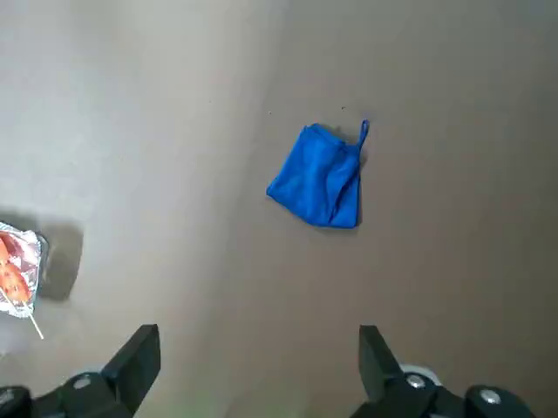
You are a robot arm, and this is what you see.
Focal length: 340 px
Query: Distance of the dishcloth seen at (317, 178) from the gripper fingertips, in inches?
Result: 17.0 in
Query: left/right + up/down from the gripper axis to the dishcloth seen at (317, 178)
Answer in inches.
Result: right: 2.8 in, up: 2.4 in
